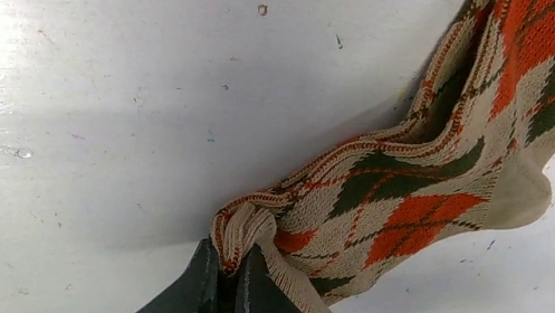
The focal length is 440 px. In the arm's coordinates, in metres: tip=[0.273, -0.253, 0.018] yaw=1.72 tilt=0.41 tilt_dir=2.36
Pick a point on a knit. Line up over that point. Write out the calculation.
Knit: pixel (518, 68)
Where the gripper would land: (227, 231)
Error right in the picture ≈ 0.095 m
Error up in the picture ≈ 0.054 m
Picture right, in the arm's axes = (cos(yaw), sin(yaw)) = (cos(1.72), sin(1.72)) = (-0.149, 0.989)
Picture up, in the arm's axes = (-sin(yaw), cos(yaw)) = (-0.989, -0.149)
Move = error right * picture right + error up * picture up = 0.095 * (-0.149, 0.989) + 0.054 * (-0.989, -0.149) = (-0.068, 0.086) m
New position = tip + move = (0.273, -0.253) + (-0.068, 0.086) = (0.205, -0.167) m
Length of the move = sqrt((-0.068)^2 + 0.086^2) = 0.110 m
Lined up before moving (within 0.02 m)? 0.110 >= 0.02, so no
